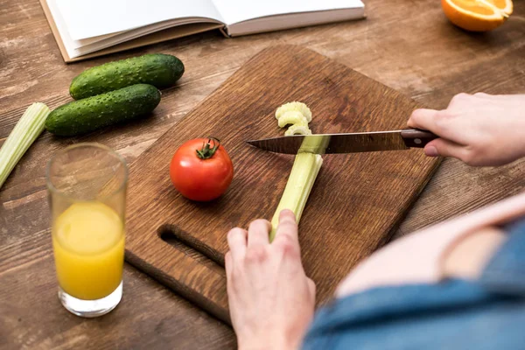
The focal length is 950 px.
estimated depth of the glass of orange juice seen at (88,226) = 32.5 inches
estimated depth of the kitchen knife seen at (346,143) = 39.5 inches
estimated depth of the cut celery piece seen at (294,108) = 41.8 inches
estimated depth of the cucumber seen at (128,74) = 43.1 inches
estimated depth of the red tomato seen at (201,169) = 37.5 inches
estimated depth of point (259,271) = 33.6 inches
